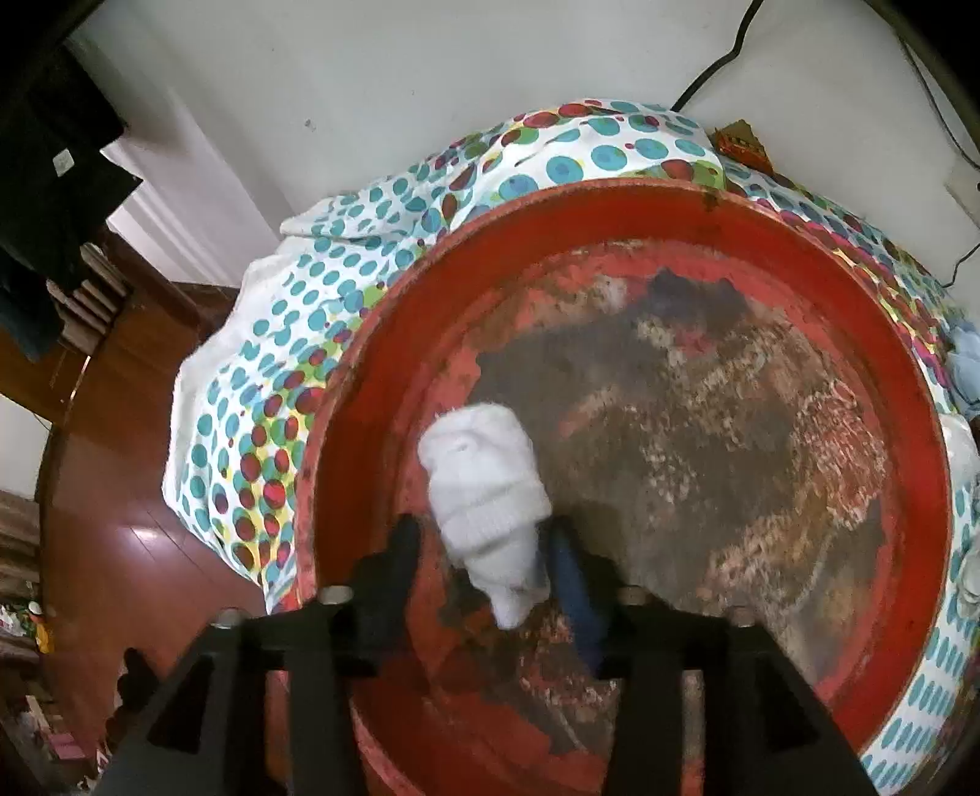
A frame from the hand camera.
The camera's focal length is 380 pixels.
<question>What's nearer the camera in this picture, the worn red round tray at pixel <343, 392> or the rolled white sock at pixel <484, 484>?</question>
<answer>rolled white sock</answer>
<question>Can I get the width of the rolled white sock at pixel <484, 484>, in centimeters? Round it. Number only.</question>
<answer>3</answer>
